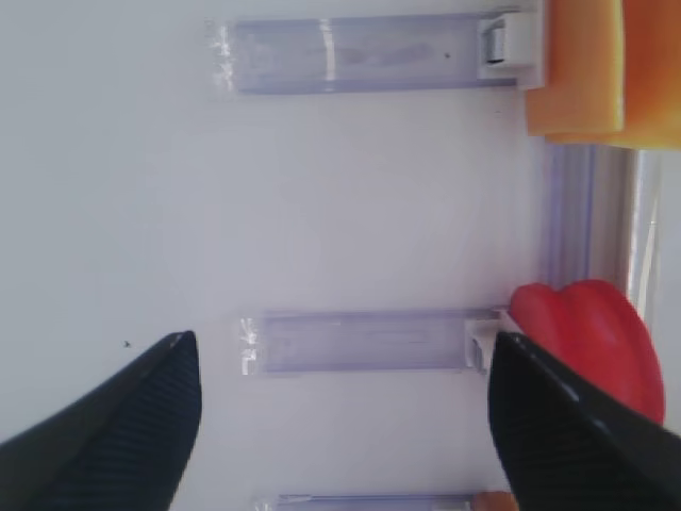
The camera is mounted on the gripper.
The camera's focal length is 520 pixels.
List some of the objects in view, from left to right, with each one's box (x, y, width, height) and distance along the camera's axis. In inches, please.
- clear plastic strip: [209, 13, 307, 81]; 10.2 in
- clear plastic strip: [240, 309, 258, 66]; 11.5 in
- red plastic object: [510, 281, 155, 143]; 8.8 in

